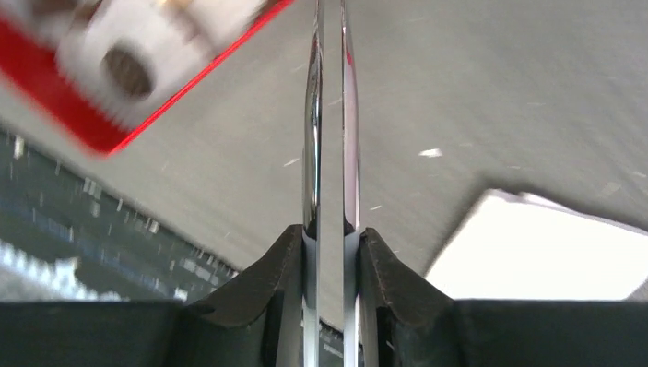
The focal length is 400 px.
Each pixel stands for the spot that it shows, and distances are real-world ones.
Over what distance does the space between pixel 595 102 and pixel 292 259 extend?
27.7cm

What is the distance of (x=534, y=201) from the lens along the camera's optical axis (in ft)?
0.988

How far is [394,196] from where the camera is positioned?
32.1 centimetres

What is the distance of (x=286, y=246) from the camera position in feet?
0.391

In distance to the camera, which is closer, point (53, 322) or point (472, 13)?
point (53, 322)

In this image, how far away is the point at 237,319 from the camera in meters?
0.064

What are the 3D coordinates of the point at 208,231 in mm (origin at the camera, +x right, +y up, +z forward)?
(-97, -41, 342)

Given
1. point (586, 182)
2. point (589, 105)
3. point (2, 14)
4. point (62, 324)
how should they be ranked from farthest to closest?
point (586, 182) → point (589, 105) → point (2, 14) → point (62, 324)

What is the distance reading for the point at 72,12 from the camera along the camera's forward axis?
0.240m

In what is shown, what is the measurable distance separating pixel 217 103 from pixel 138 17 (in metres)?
0.072

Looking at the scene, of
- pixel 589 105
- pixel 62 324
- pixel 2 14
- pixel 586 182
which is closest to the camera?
pixel 62 324

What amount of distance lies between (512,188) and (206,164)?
243 millimetres

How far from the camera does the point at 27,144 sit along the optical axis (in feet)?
1.001

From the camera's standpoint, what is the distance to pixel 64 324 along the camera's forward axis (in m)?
0.034

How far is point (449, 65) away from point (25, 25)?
0.886ft

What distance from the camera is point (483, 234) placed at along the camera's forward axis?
313 mm

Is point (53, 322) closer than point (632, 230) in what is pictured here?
Yes

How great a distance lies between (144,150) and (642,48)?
361 mm

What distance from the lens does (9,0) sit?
24.1cm

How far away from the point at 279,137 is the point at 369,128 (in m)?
0.067

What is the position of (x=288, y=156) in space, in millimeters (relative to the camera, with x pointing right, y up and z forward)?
(-27, 21, 306)

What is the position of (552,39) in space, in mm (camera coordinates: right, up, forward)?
(153, 96, 259)
